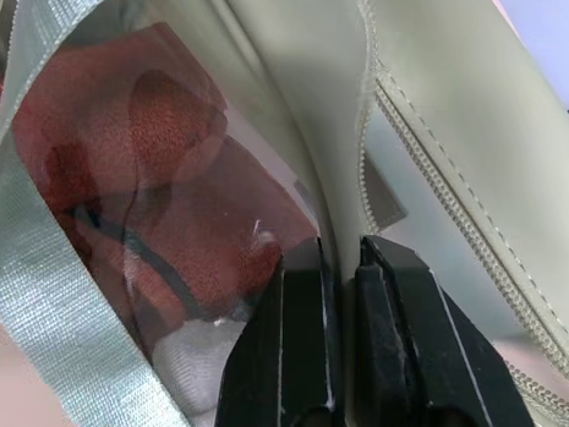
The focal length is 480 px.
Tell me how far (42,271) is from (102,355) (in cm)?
2.4

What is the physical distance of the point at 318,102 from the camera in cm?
7.7

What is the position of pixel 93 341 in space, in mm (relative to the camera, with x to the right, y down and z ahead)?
(-44, 30, 113)

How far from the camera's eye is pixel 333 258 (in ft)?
0.26

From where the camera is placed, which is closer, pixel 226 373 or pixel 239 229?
pixel 226 373

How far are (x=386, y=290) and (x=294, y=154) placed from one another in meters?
0.03

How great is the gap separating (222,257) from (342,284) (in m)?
0.05

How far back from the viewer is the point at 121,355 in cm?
11.4

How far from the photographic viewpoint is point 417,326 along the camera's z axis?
6.5 cm

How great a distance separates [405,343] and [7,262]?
3.63 inches

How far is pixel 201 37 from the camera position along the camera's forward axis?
82 mm

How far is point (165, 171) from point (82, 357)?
4.9 cm

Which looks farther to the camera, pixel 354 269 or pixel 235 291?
pixel 235 291

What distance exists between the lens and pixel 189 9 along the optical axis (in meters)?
0.08

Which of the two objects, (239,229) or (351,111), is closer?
(351,111)

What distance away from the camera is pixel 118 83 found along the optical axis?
125 mm

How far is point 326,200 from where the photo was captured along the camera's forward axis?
0.258ft

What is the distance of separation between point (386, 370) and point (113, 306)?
8.4 centimetres

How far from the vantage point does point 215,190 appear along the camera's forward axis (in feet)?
0.42

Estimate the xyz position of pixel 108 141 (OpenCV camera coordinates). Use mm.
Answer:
(-46, -19, 126)

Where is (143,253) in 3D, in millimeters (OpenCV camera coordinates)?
(-36, 10, 126)
